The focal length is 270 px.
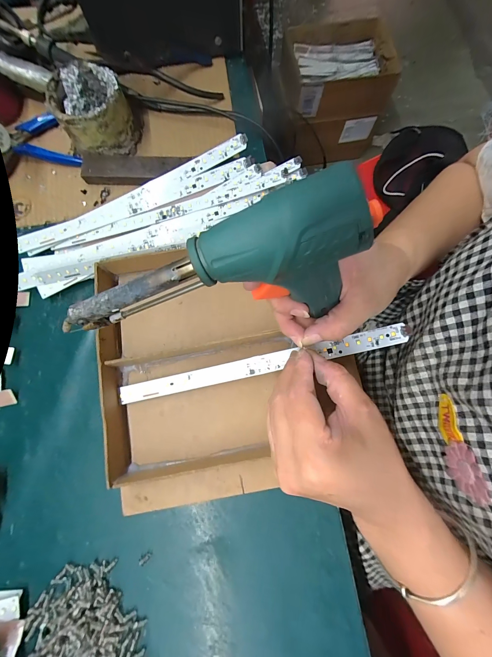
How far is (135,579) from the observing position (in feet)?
0.833

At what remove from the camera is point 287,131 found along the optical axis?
983 millimetres

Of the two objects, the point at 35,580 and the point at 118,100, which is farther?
the point at 118,100

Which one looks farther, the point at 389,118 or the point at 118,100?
the point at 389,118

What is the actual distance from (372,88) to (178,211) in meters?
1.058

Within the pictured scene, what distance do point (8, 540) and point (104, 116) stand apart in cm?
44.1

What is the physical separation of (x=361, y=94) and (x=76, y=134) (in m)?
1.055

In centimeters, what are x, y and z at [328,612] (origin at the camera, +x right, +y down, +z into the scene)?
(7.5, 25.6, 24.4)

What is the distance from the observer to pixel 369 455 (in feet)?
0.543

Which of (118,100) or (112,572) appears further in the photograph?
(118,100)

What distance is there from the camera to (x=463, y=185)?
0.929ft

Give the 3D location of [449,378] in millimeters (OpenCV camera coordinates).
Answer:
(152, 37, 202)

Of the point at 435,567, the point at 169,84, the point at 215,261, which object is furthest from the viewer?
the point at 169,84

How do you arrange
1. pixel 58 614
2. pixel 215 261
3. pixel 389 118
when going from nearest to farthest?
pixel 215 261
pixel 58 614
pixel 389 118

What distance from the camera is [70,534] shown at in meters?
0.264

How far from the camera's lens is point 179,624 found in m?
0.246

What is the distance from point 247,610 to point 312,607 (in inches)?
2.34

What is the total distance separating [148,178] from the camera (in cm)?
32.6

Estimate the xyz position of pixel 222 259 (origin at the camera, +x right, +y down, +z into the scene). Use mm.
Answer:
(-11, -33, 131)

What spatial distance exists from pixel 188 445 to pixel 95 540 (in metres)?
0.125

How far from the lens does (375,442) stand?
171mm

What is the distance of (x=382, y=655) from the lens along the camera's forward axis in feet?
1.544

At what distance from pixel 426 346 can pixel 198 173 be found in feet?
0.978
